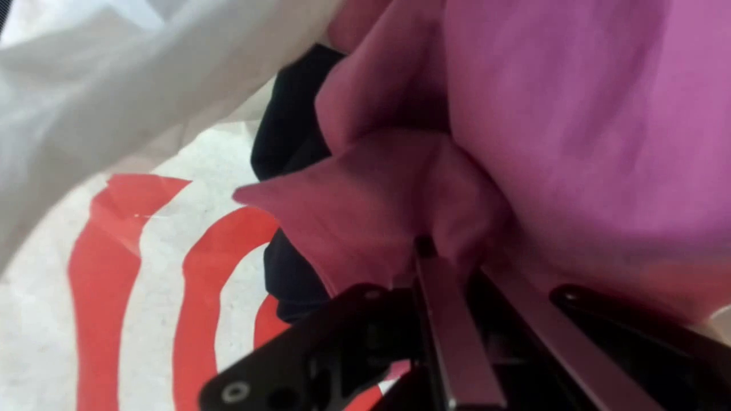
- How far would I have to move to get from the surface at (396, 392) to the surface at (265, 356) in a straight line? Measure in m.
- 0.029 m.
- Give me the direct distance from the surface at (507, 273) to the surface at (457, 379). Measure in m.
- 0.061 m.
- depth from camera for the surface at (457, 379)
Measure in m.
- 0.077 m.
